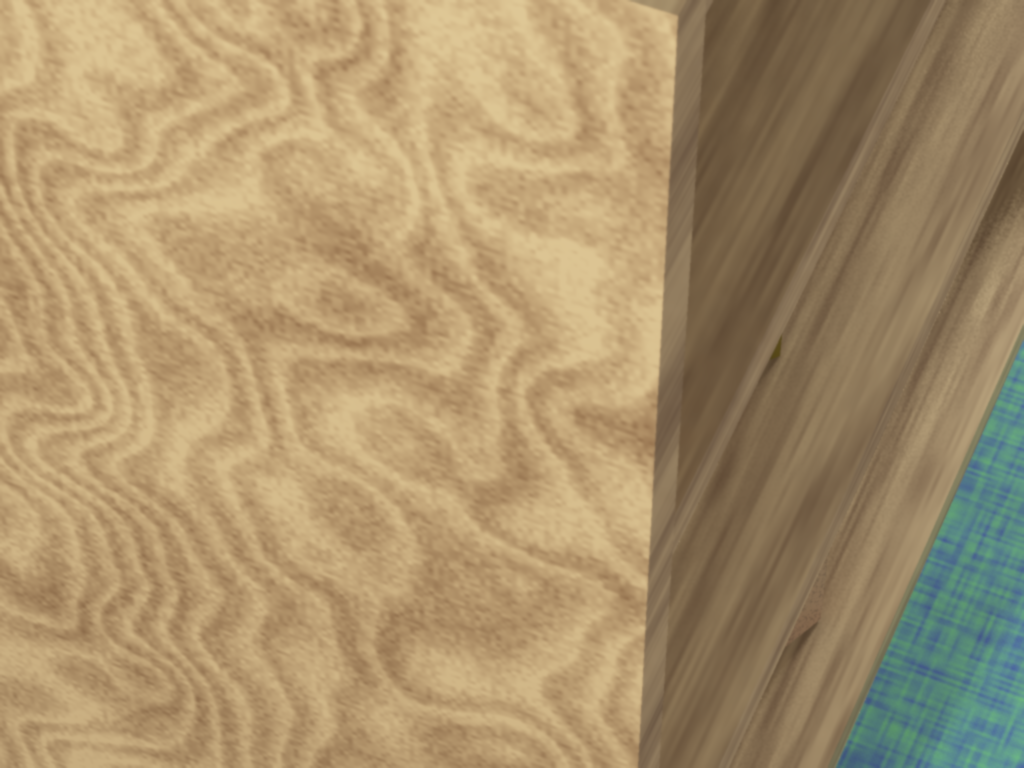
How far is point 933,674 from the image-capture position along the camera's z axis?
1181 millimetres

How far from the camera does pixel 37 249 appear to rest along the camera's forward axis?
77.7 cm

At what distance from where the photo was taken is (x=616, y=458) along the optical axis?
74.8 cm

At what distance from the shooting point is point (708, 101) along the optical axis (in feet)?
2.819

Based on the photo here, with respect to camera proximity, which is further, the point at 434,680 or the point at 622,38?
the point at 434,680

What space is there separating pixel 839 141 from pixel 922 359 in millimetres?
400

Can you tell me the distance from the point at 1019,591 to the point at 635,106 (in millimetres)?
569

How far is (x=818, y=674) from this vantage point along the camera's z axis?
1.163m

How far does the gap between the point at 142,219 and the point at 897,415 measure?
52.0 centimetres

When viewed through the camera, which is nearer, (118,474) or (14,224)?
(14,224)

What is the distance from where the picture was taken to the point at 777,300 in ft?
2.694

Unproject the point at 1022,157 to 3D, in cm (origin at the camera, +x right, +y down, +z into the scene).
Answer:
(18.3, -8.1, 130.1)

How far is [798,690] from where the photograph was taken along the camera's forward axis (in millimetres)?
1159

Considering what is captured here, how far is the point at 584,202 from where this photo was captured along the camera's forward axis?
0.691 metres

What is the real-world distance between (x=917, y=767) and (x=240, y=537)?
390 mm

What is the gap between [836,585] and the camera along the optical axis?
3.886 feet

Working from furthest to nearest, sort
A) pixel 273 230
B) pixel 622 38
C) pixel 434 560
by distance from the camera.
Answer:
pixel 434 560
pixel 273 230
pixel 622 38

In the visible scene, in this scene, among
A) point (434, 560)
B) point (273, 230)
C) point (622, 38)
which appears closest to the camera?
point (622, 38)

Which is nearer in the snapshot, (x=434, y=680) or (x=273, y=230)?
(x=273, y=230)

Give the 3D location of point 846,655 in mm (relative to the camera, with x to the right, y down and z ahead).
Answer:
(107, 87, 1167)

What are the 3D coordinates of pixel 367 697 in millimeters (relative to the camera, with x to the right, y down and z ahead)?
(-34, 74, 860)

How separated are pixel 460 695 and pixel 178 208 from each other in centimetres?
15.6
